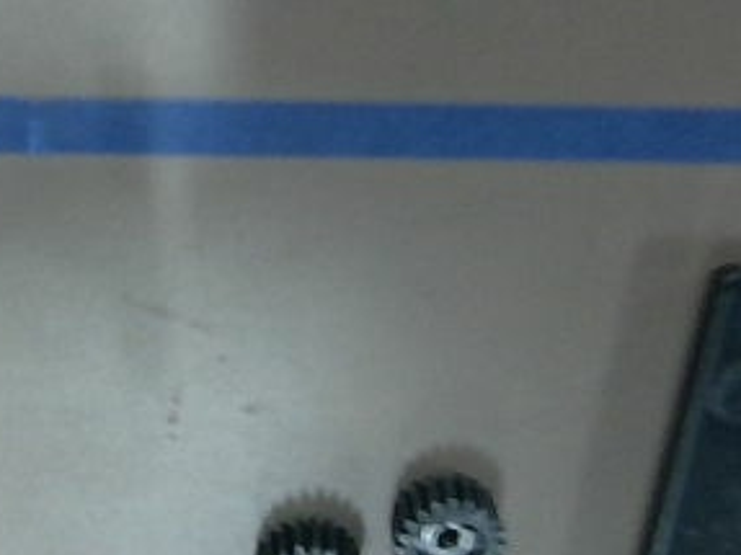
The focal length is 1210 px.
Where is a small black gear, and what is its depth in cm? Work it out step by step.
Pixel: (450, 530)
Edges: (393, 533), (504, 533)
Span in the image = 504 - 393 = 111 px
Real span ≈ 2.1 cm
Distance from the camera = focal length * real span / span in the image = 1210 * 2.1 / 111 = 22.9 cm
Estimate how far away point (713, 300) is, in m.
0.221
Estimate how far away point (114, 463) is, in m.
0.234
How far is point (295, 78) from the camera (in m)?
0.209
